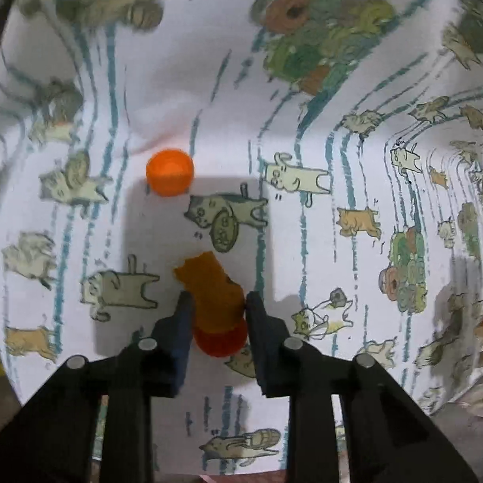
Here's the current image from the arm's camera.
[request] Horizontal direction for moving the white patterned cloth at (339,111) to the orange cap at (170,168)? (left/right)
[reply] left
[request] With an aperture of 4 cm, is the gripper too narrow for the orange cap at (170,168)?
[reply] No
